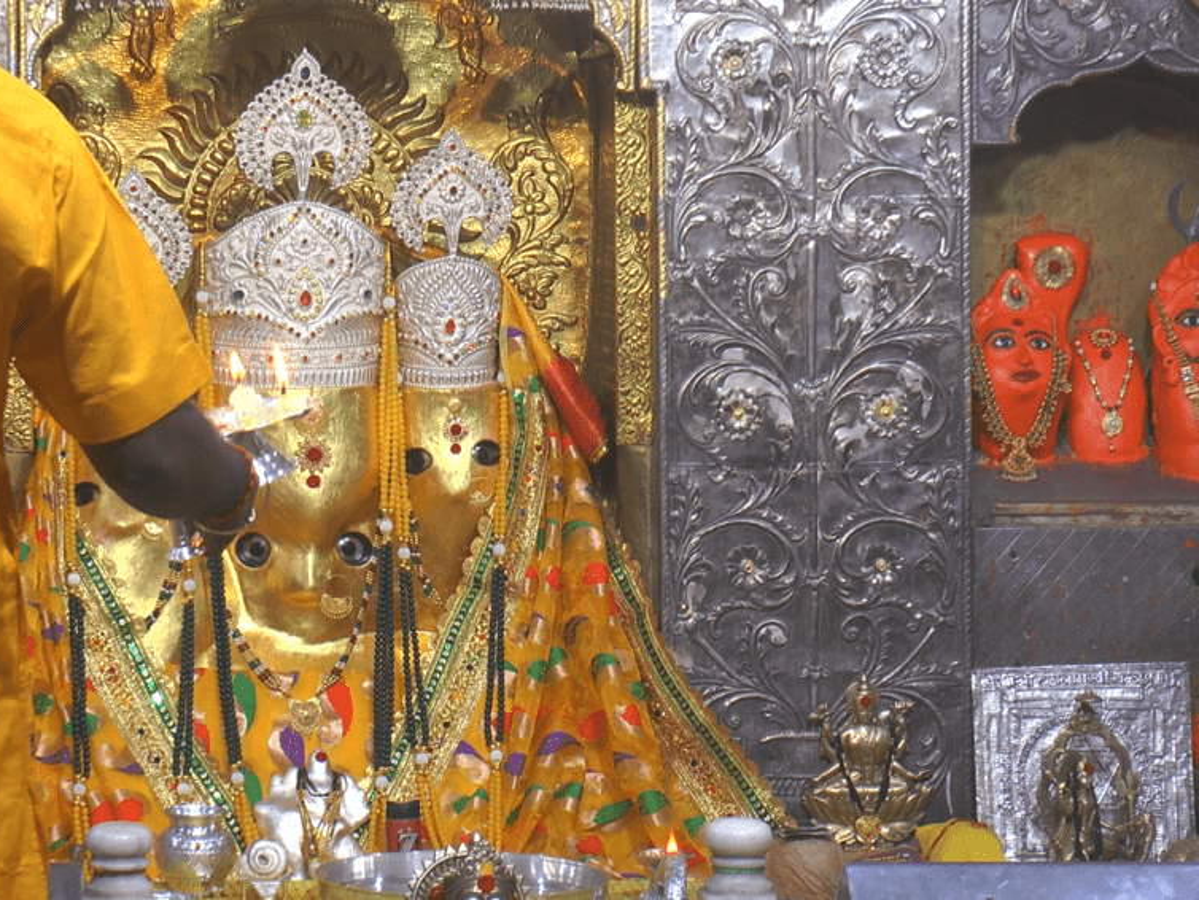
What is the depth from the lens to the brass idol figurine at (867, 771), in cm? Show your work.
Edges: (864, 676), (864, 847)
Actual size across the line of sight ≈ 34.2 cm
Size in the image = 847 - 676 = 171 px
Focal length ≈ 1670 px
Depth = focal length · actual size / size in the image = 1670 · 34.2 / 171 = 334.0 cm
